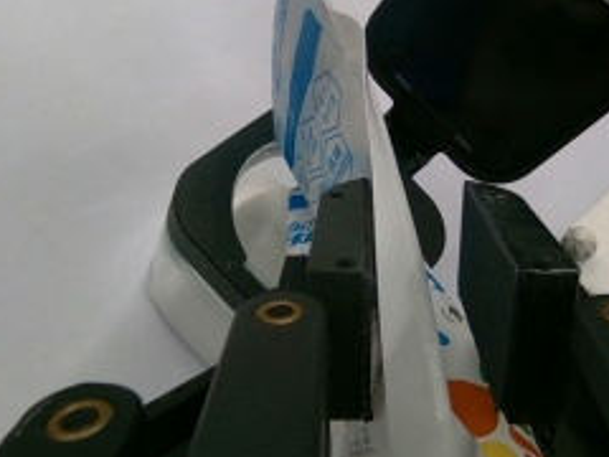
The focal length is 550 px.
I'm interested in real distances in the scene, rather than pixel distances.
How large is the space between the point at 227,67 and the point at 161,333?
0.138 meters

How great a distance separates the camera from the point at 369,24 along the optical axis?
18.0cm

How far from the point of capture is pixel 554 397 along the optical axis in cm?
7.8

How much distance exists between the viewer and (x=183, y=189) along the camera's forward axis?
15.8 centimetres

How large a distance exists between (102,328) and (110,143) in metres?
0.080

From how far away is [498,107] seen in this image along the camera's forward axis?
0.552 feet

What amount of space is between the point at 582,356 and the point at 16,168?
22.1 cm

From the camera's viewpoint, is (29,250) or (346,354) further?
(29,250)

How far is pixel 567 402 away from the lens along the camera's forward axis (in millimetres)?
74

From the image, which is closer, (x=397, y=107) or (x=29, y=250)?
(x=397, y=107)

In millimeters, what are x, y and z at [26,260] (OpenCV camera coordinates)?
(-102, 12, 215)

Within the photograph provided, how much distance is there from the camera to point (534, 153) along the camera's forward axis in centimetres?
16.8

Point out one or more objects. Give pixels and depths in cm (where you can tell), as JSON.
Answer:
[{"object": "pouch film", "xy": [384, 285]}, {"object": "black-rimmed container", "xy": [206, 214], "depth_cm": 15.7}]

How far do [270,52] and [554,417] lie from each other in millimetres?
255

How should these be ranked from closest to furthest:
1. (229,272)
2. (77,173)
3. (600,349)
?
1. (600,349)
2. (229,272)
3. (77,173)

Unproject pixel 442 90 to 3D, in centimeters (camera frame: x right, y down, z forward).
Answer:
(4.6, -4.5, 17.6)

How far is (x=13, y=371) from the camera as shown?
0.200 m

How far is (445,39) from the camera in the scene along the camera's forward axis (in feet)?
0.551
